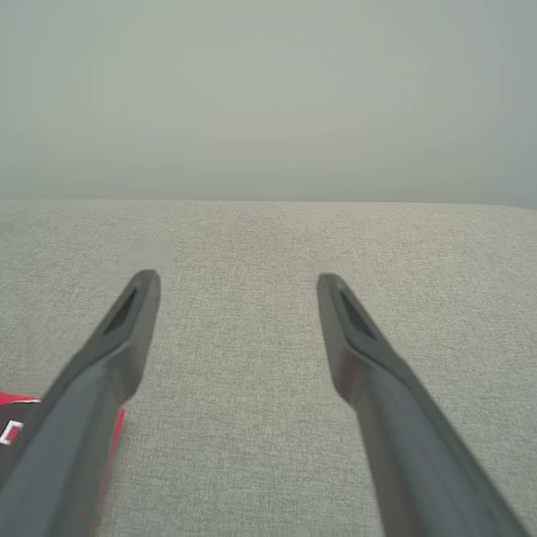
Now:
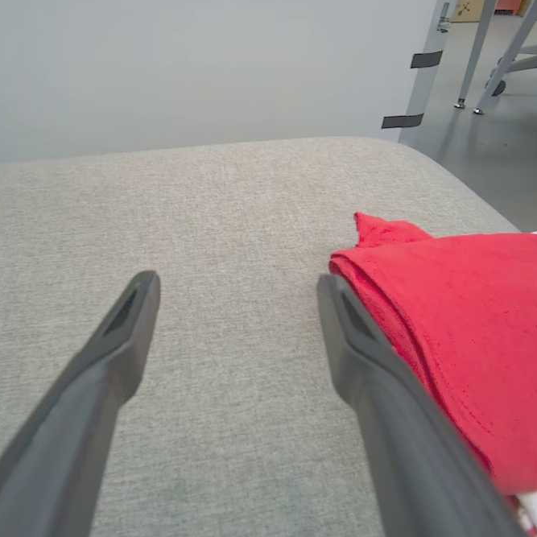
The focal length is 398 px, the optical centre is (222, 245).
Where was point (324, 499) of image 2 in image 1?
[521, 497]
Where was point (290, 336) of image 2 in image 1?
[484, 378]
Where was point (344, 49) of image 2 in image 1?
[513, 123]
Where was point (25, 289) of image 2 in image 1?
[273, 308]
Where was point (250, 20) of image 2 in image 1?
[426, 94]
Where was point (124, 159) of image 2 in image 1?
[316, 209]
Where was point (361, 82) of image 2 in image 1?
[525, 153]
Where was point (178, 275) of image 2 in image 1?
[386, 316]
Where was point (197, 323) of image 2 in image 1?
[408, 355]
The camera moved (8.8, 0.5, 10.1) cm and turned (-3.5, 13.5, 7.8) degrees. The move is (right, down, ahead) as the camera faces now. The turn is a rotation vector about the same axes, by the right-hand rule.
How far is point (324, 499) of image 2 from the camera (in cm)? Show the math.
Match in image 1: (521, 497)
Lens distortion: too large to triangulate
Estimated depth ≈ 15.8 cm
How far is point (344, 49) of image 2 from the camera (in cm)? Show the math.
Match in image 1: (513, 123)
Lens distortion: too large to triangulate
Estimated depth ≈ 56.0 cm
